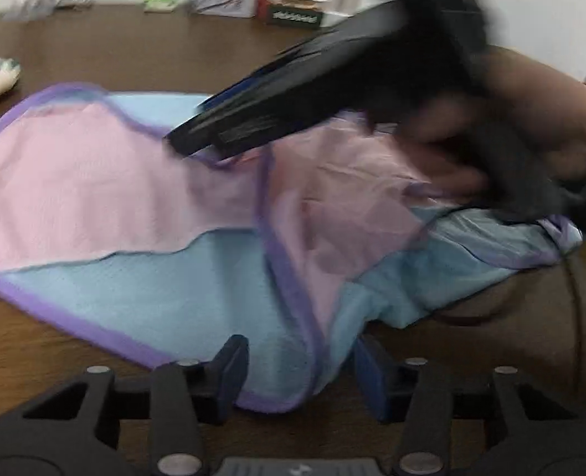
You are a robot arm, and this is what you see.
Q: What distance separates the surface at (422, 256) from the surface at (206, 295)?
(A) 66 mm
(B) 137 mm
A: B
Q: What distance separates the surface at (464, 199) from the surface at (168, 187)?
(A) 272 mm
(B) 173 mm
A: B
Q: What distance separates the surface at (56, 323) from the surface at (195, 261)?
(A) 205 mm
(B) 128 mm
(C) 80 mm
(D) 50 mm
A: C
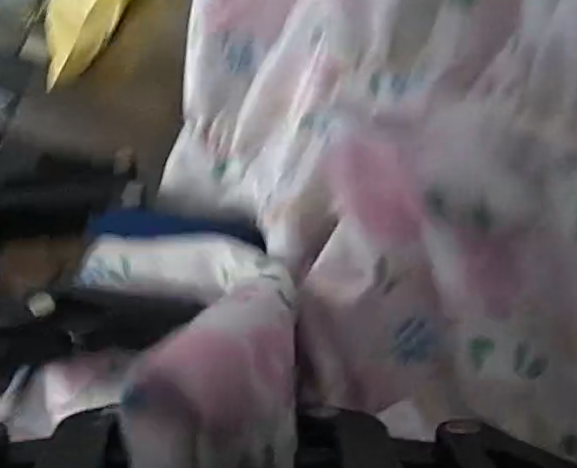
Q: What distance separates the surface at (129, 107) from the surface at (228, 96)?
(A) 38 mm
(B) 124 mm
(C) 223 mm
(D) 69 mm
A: C
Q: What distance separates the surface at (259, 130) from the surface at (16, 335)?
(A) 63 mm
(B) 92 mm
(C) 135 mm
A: B
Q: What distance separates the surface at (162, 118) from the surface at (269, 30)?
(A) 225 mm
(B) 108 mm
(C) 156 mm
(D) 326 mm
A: C
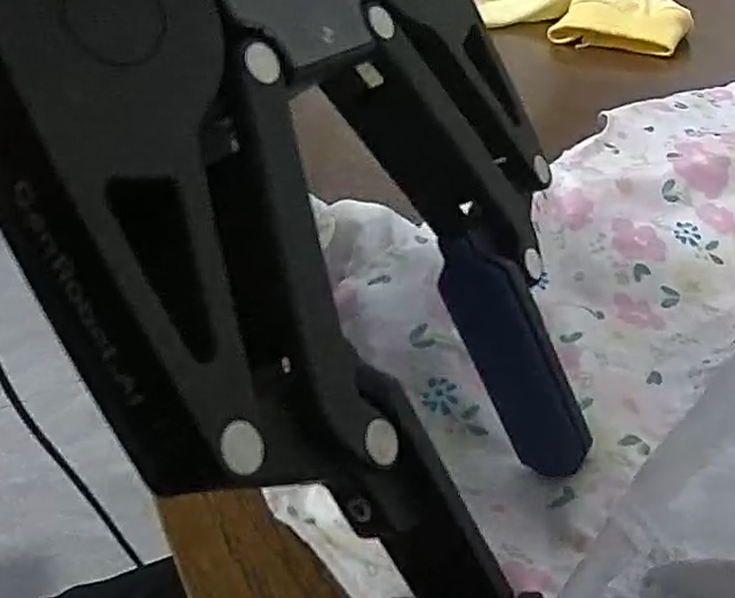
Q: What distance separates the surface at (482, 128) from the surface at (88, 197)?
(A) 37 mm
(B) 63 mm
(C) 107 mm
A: C
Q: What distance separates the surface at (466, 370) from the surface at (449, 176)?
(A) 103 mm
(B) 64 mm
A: B
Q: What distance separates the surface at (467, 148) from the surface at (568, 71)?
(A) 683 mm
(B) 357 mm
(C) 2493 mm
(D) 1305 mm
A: B
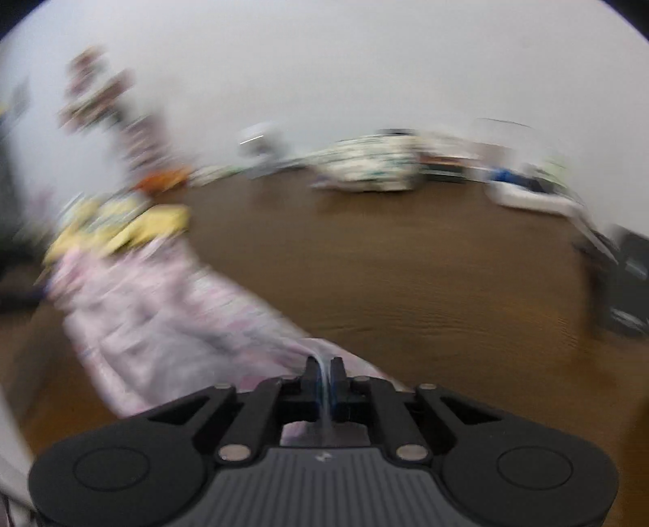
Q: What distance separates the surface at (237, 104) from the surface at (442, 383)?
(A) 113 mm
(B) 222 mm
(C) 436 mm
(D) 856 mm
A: D
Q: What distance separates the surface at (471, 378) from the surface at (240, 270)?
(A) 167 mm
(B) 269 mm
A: B
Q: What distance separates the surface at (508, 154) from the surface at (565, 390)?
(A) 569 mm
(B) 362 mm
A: A
